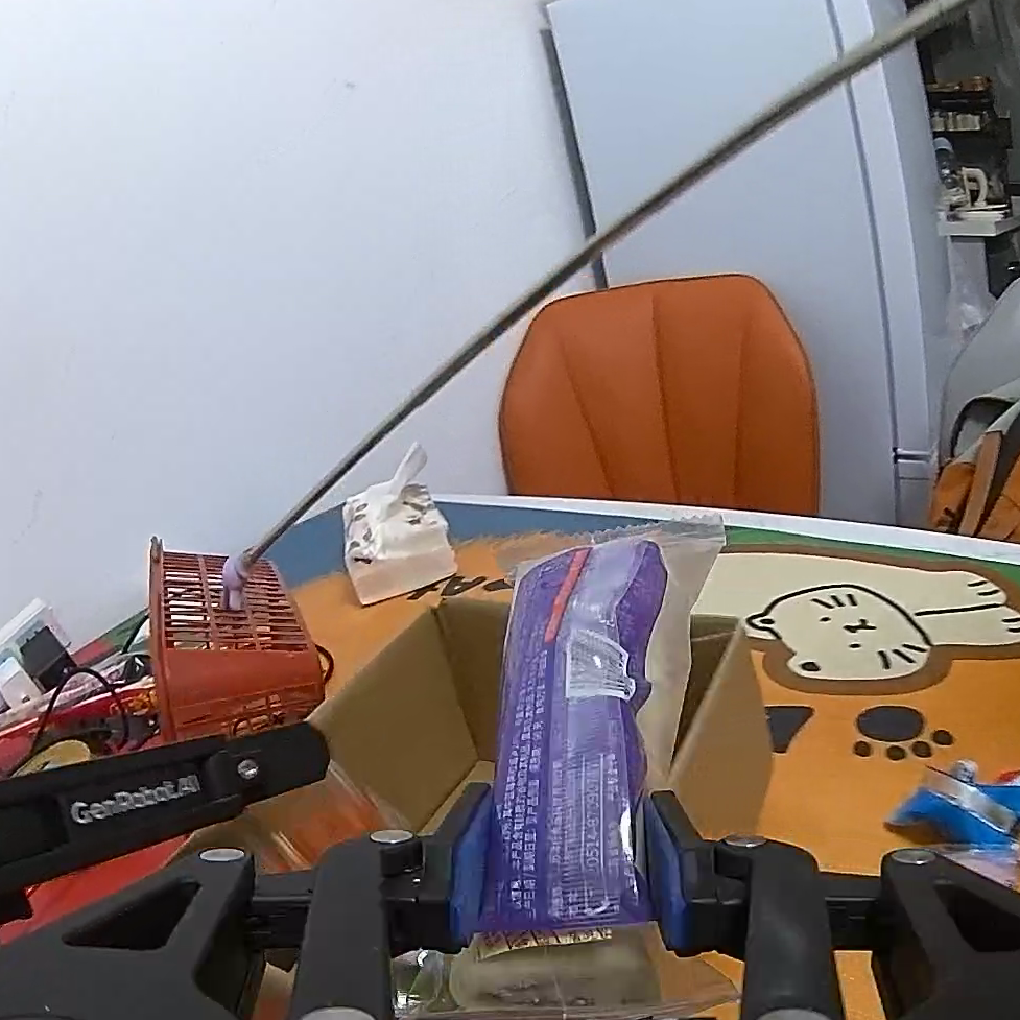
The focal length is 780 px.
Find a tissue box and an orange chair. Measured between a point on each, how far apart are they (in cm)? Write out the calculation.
Tissue box: at (395, 538), depth ≈ 62.8 cm
Orange chair: at (660, 397), depth ≈ 116.2 cm
Offset across the image ≈ 39.3 cm
Depth offset = 116.2 − 62.8 = 53.4 cm
Distance = √(offset across the image² + depth offset²) = √(39.3² + 53.4²) = 66.3 cm
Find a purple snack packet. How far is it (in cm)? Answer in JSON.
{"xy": [582, 722], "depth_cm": 13.8}
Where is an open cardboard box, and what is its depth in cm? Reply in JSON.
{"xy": [395, 701], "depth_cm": 35.1}
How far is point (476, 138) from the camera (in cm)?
102.1
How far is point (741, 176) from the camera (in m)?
1.029
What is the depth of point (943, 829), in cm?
29.9
